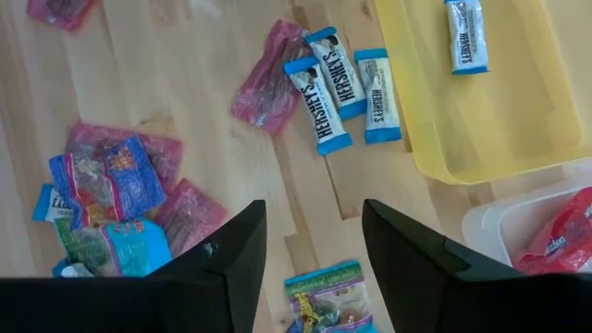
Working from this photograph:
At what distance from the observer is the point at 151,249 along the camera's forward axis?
0.269m

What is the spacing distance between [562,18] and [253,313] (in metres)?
0.400

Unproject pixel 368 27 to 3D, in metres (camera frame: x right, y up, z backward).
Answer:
(0.076, 0.139, -0.303)

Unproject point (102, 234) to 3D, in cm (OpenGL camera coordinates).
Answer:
(-16.9, -6.2, -26.6)

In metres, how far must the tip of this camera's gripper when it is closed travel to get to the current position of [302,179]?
0.180

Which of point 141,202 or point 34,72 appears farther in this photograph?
point 34,72

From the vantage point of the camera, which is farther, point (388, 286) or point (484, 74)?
point (484, 74)

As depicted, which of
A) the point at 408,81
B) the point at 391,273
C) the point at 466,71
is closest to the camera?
the point at 391,273

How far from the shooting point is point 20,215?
28.7 cm

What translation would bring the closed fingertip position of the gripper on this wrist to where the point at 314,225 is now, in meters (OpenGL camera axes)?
(0.010, -0.038, -0.175)

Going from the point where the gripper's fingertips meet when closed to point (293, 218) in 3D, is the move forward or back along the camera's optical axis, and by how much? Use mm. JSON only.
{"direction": "forward", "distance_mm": 176}

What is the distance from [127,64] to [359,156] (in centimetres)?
24.9

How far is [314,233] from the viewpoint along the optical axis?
283 mm

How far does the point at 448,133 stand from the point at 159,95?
11.21 inches

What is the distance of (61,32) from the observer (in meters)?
0.306

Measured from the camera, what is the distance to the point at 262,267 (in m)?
0.091

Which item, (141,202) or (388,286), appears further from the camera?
(141,202)

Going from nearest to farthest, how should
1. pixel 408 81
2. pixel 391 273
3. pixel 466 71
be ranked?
pixel 391 273 → pixel 408 81 → pixel 466 71

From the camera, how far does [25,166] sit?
29.2 centimetres

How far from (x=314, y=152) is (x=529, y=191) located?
0.209 m

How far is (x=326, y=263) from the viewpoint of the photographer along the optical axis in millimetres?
281

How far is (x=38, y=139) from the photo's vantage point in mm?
294

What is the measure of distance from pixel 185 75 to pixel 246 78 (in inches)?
2.40

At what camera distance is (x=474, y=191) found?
286mm

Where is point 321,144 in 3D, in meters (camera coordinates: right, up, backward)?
(0.026, 0.019, -0.284)

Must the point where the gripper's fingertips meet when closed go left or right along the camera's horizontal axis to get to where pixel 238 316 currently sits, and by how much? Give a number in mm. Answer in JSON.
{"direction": "left", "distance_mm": 23}
